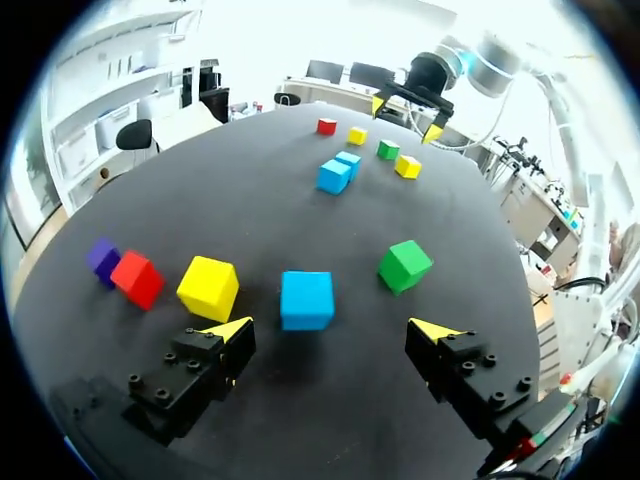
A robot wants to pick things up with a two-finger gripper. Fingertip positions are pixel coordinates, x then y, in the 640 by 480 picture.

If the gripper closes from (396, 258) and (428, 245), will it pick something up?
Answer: No

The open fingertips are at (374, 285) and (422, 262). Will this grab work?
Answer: Yes

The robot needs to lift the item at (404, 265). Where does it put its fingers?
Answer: [[381, 247], [420, 300]]

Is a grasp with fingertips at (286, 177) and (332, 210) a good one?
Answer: No

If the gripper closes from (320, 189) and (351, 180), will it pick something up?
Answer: Yes

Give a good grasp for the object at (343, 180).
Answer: [[316, 174], [351, 190]]

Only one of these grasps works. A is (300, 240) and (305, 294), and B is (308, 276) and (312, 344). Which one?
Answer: B

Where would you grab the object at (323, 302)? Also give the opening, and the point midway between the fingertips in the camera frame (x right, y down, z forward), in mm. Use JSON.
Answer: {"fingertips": [[264, 307], [342, 307]], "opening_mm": 54, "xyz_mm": [-18, 44, 139]}

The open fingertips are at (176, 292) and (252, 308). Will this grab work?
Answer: Yes

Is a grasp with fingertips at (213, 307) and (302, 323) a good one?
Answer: No

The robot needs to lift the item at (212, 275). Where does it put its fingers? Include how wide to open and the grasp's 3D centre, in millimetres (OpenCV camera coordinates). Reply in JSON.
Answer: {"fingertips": [[178, 279], [254, 314]], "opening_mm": 69, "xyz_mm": [-83, 37, 129]}

